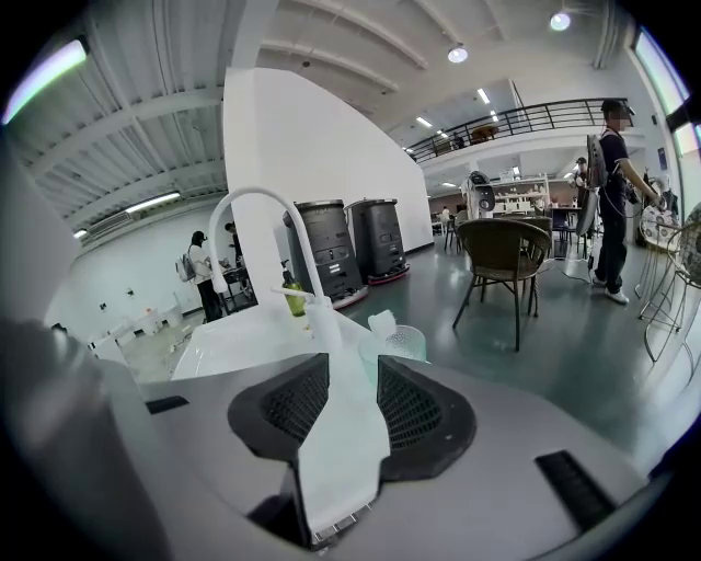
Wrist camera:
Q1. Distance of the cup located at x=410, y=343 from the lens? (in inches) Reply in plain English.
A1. The distance from the camera to the cup located at x=410, y=343 is 7 in.

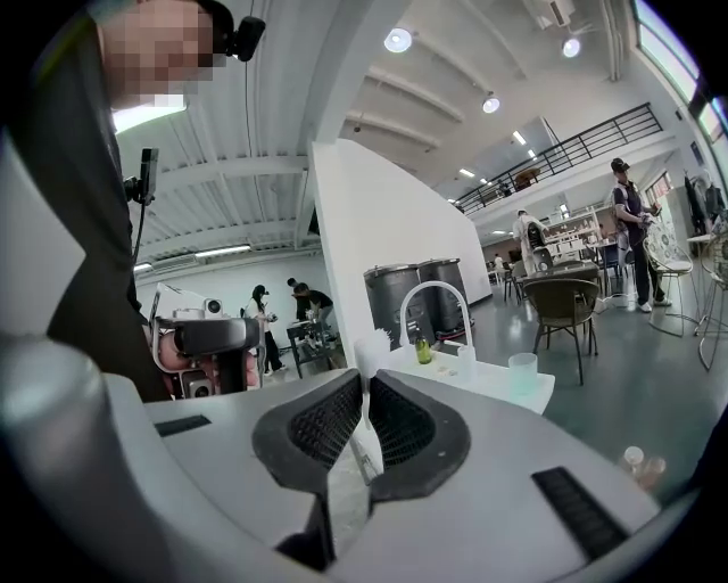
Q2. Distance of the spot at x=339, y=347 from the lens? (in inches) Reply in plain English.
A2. The distance from the camera to the spot at x=339, y=347 is 112 in.

